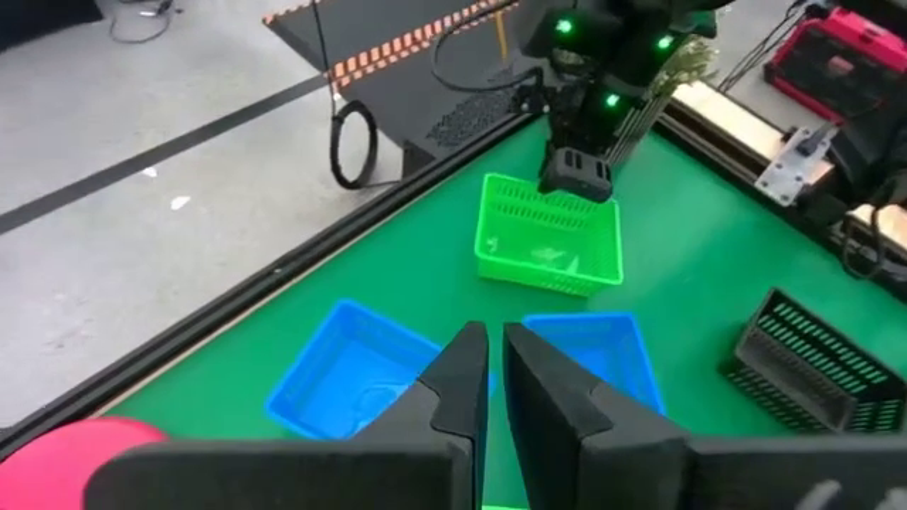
is the green basket located at (546, 234) on the gripper's right side -> Yep.
what is distance of the blue basket located at (597, 337) to the camera
Tell me briefly. -> The camera is 45.7cm from the blue basket located at (597, 337).
What direction, left or right, puts the gripper in line with the blue basket located at (597, 337)? Tell me briefly. -> Looks like right.
How much farther forward along the gripper's axis is the green basket located at (546, 234) than the fingertips? Tell me briefly. -> Roughly 42.5cm ahead of the tips.
